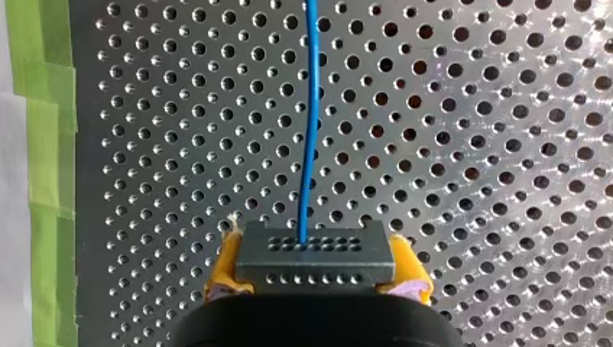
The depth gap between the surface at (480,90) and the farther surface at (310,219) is 1.7 inches.
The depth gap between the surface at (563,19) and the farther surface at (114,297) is 4.4 inches.
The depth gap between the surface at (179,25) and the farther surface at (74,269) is 2.7 inches.
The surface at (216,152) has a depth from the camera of 11.8 inches.
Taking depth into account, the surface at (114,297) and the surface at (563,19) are 14.3 inches apart.
